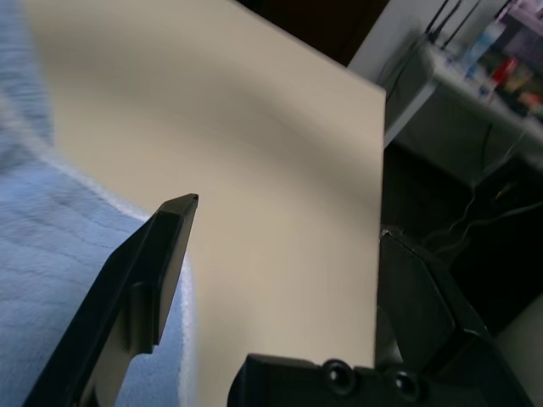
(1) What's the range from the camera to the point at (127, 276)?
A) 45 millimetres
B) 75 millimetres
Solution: B)
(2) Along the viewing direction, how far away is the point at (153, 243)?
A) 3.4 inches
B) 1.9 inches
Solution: A)
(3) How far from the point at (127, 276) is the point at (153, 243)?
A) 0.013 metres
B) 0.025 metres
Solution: A)
